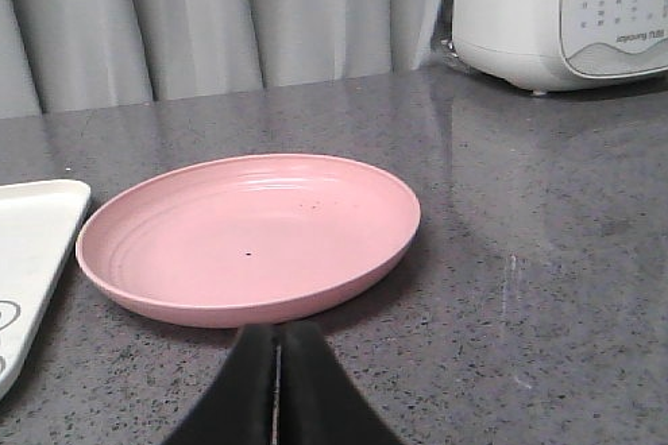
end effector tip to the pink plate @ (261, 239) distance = 0.292 meters.
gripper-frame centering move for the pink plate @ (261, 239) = Left by 0.009 meters / down by 0.095 meters.
